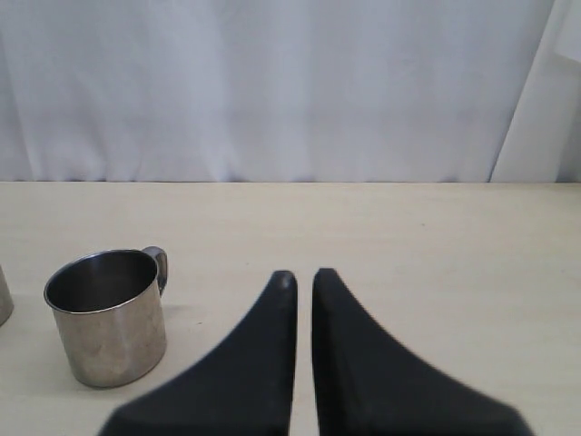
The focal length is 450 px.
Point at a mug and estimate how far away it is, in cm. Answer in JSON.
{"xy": [103, 295], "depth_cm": 40.2}
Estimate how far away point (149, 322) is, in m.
0.359
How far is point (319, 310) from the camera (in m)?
0.097
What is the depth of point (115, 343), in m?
0.341
